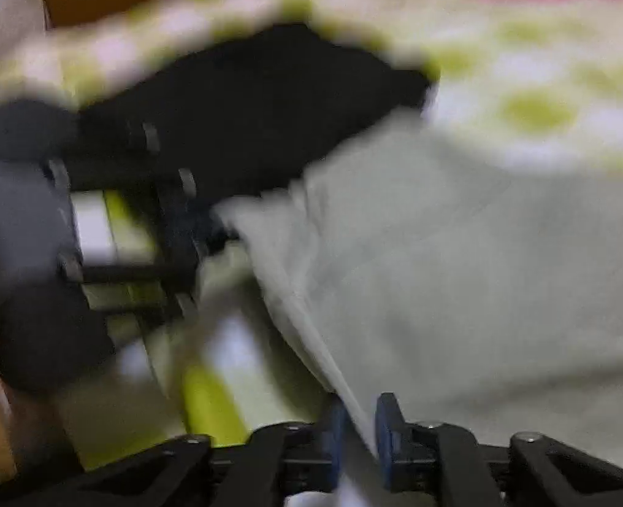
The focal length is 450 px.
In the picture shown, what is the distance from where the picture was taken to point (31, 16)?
1138 millimetres

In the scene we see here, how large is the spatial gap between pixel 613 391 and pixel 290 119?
0.26 metres

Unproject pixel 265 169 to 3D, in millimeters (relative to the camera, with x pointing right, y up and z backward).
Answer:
(-29, 52, -283)

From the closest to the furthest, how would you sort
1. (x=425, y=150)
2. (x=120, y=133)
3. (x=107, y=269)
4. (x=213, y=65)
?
(x=107, y=269) < (x=120, y=133) < (x=425, y=150) < (x=213, y=65)

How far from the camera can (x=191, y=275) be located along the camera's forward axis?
196 millimetres

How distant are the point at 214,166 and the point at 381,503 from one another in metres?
0.21

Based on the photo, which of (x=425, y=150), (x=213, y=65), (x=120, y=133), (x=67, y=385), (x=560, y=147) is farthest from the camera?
(x=213, y=65)

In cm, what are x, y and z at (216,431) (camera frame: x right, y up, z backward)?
(-4.2, -7.5, -18.3)

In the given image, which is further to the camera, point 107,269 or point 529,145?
point 529,145

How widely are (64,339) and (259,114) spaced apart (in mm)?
214

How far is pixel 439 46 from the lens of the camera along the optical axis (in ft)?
1.40

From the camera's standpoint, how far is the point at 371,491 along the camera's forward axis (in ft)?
0.54

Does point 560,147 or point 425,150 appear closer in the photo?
point 425,150

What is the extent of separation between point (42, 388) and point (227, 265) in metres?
0.14

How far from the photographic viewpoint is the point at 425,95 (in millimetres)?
342

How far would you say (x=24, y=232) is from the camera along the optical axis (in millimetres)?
151

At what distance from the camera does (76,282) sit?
0.16 metres

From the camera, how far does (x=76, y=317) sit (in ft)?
0.52

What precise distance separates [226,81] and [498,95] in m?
0.23

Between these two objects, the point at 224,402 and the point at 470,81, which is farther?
the point at 470,81

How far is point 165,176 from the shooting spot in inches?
8.06

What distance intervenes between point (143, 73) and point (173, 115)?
0.276ft

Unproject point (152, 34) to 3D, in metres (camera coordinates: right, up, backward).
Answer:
(-0.234, 0.318, -0.583)
